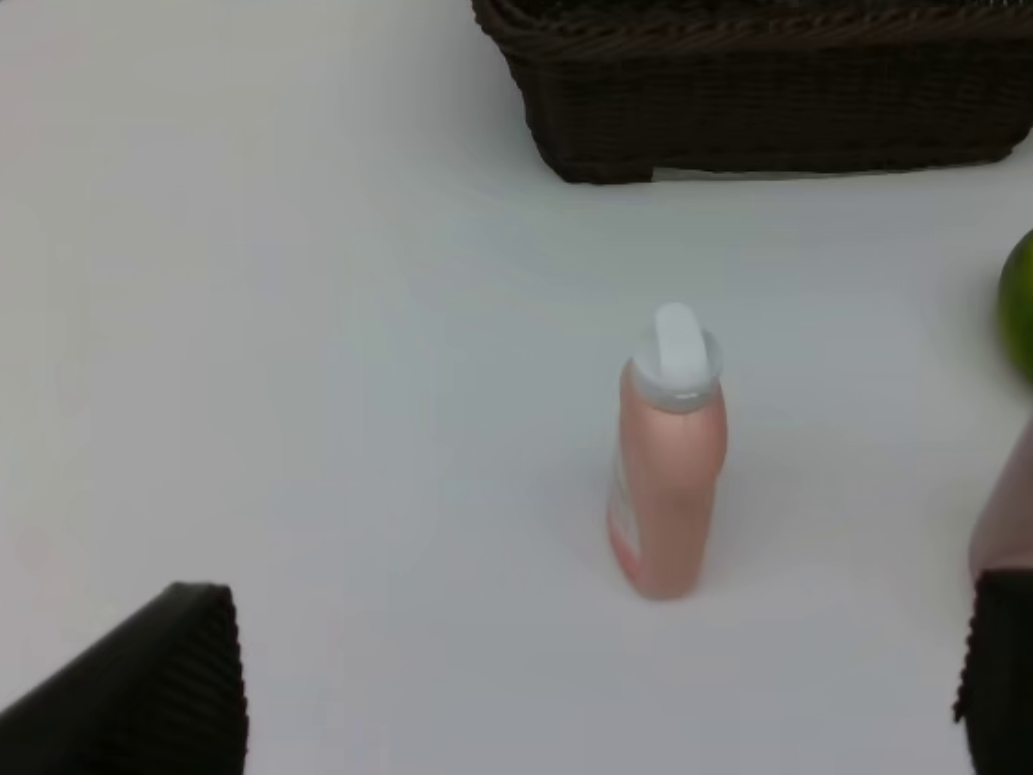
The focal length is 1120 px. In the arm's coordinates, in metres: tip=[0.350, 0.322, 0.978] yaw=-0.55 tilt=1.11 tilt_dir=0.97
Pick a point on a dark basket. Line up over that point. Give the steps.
Dark basket: pixel (716, 28)
Going straight down, the gripper lands: below the image
Error right in the image ≈ 0.070 m
Error up in the image ≈ 0.329 m
Image right, in the arm's axes = (cos(yaw), sin(yaw)) = (cos(-0.55), sin(-0.55)) = (0.853, -0.523)
Image up, in the arm's axes = (-sin(yaw), cos(yaw)) = (0.523, 0.853)
Move = error right × image right + error up × image up = 0.070 × (0.853, -0.523) + 0.329 × (0.523, 0.853) = (0.232, 0.244) m
Target = tip + move = (0.350, 0.322) + (0.232, 0.244) = (0.582, 0.566) m
Length of the move = √(0.232² + 0.244²) = 0.337 m
Lined up to begin with (within 0.02 m)? 0.337 ≥ 0.02, so no
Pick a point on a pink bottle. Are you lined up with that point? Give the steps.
Pink bottle: pixel (670, 453)
Going straight down, the gripper lands: below the image
Error right in the image ≈ 0.043 m
Error up in the image ≈ 0.136 m
Image right, in the arm's axes = (cos(yaw), sin(yaw)) = (cos(-0.55), sin(-0.55)) = (0.853, -0.523)
Image up, in the arm's axes = (-sin(yaw), cos(yaw)) = (0.523, 0.853)
Move = error right × image right + error up × image up = 0.043 × (0.853, -0.523) + 0.136 × (0.523, 0.853) = (0.108, 0.094) m
Target = tip + move = (0.350, 0.322) + (0.108, 0.094) = (0.458, 0.416) m
Length of the move = √(0.108² + 0.094²) = 0.143 m
Lined up (within 0.02 m)? 0.143 ≥ 0.02, so no
